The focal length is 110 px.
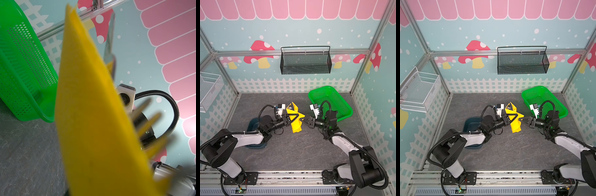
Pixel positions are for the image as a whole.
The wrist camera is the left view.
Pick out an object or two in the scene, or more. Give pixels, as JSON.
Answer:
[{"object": "knife", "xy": [110, 37]}, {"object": "napkin", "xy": [98, 127]}]

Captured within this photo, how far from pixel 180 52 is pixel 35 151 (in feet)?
2.69

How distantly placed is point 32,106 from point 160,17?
76.8cm

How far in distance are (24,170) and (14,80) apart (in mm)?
223

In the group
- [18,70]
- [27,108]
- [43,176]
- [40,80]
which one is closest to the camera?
[27,108]

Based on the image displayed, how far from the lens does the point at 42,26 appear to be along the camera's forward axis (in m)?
0.58

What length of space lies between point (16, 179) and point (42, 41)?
64.7 cm

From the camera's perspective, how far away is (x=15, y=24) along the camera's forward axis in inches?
15.37

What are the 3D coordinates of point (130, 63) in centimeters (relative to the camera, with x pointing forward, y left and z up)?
(63.4, -18.9, 18.6)

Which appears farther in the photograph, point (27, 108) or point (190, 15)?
point (190, 15)

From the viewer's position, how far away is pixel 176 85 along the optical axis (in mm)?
626

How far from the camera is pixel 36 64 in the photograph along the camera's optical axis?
462 mm

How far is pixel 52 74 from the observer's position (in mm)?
491

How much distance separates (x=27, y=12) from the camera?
0.47 meters

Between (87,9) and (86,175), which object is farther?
(87,9)

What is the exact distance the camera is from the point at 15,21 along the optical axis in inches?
15.13

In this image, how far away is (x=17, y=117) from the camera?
1.043 ft

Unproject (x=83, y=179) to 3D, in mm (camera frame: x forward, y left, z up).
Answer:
(64, 9, -44)
